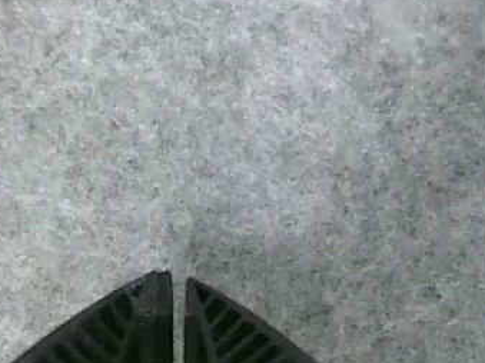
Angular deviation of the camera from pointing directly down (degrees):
7
